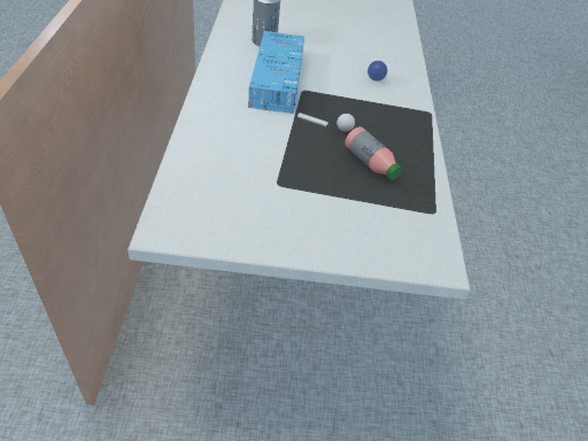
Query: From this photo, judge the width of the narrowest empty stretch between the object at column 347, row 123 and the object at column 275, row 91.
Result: 10.0cm
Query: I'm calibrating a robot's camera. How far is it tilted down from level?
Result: 46°
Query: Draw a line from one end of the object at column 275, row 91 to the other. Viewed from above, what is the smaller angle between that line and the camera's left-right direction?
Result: 85°
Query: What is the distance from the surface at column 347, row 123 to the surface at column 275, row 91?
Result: 16.9cm
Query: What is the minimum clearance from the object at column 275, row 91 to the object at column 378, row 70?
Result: 16.2cm
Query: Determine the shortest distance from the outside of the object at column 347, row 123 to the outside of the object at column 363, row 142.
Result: 3.6cm
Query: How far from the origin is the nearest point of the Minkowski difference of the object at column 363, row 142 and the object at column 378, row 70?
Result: 24.2cm
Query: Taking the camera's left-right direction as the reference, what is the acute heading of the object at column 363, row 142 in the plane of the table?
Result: 55°
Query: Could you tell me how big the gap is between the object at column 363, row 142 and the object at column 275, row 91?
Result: 15.5cm
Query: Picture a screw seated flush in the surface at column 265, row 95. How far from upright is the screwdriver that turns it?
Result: 89°
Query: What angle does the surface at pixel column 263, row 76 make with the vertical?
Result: 90°
